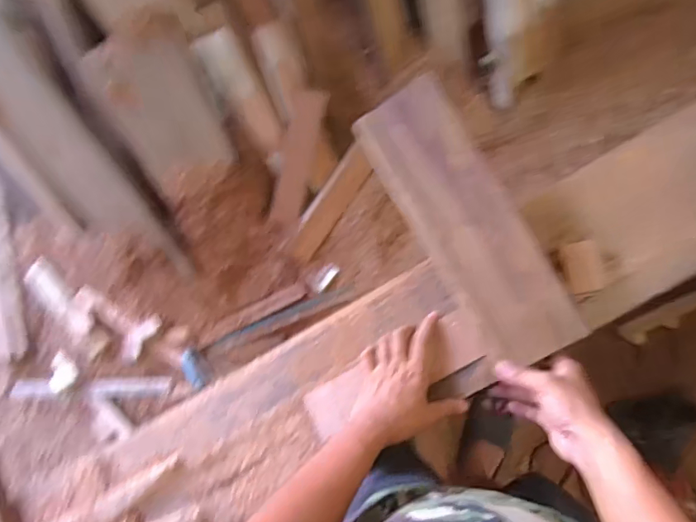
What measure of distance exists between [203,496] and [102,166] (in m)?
0.788

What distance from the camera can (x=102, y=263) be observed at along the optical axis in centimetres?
131.3

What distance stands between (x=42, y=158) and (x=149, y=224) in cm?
25.2

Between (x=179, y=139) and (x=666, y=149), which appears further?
(x=179, y=139)

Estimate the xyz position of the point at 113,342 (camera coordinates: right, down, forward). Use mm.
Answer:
(-651, 231, 1370)

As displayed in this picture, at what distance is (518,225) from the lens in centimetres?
58.9

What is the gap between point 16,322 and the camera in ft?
4.911

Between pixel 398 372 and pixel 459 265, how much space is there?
0.522 feet

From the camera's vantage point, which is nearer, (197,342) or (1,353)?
(197,342)

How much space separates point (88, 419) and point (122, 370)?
0.197 metres

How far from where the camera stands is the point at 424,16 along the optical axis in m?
1.062

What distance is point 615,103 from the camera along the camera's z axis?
3.598ft

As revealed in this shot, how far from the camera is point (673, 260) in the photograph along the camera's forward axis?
2.137ft

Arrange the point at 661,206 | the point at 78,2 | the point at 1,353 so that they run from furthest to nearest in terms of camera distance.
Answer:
the point at 1,353 → the point at 78,2 → the point at 661,206

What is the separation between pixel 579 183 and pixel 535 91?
44.1cm

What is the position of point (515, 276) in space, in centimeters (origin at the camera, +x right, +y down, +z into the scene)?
(20.4, 2.0, 58.8)

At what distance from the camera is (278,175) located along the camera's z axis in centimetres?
122.6

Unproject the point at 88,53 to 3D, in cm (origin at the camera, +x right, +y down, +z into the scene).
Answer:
(-50.4, -40.1, 100.3)

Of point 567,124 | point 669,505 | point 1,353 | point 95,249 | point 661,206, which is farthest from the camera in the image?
point 1,353

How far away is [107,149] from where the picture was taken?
1.123 m

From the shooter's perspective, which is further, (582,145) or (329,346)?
(582,145)

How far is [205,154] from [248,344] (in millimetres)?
514

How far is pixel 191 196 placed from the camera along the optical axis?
1205 millimetres
